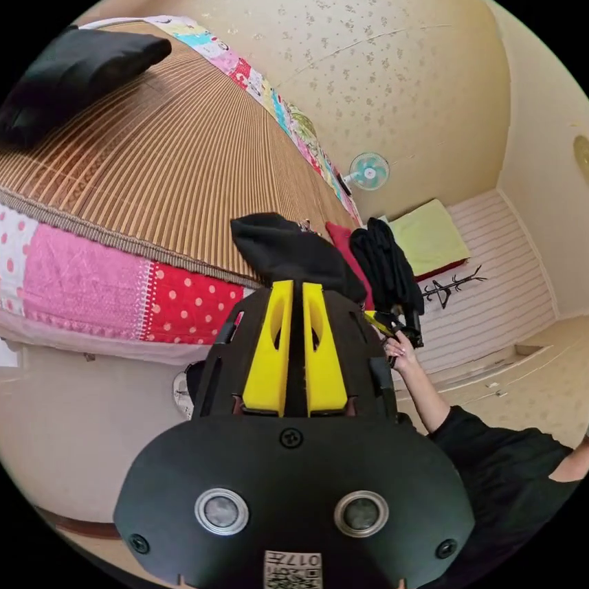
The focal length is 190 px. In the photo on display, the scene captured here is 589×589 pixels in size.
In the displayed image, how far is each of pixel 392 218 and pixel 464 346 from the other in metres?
2.54

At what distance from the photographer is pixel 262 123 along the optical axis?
1.989 feet

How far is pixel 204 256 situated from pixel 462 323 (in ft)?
11.86

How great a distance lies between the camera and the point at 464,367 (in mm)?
2257

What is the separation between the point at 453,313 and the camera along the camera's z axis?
2.50m

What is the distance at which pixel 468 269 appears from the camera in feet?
7.85

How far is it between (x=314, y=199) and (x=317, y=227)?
0.21 metres

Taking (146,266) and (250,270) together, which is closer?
(146,266)

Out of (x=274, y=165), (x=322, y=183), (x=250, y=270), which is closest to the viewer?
(x=250, y=270)

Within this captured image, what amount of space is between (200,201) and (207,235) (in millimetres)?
62

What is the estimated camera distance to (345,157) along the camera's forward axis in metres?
1.90

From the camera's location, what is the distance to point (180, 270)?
0.20m

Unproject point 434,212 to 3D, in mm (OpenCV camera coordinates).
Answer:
(2348, -1371, 2541)

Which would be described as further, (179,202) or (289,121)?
(289,121)

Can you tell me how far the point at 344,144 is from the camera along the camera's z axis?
68.53 inches

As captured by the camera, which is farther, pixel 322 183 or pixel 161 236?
pixel 322 183

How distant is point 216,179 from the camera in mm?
293

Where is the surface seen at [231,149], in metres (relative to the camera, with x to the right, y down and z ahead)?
(-0.151, -0.335, 0.360)

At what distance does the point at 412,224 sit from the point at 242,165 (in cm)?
328.3

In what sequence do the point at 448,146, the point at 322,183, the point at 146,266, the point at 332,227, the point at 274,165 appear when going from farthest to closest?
the point at 448,146 > the point at 322,183 > the point at 332,227 > the point at 274,165 > the point at 146,266

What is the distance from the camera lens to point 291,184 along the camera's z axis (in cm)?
61.9

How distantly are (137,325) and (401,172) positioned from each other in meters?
3.07

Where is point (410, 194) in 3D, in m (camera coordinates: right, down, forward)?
(1.851, -1.596, 2.496)
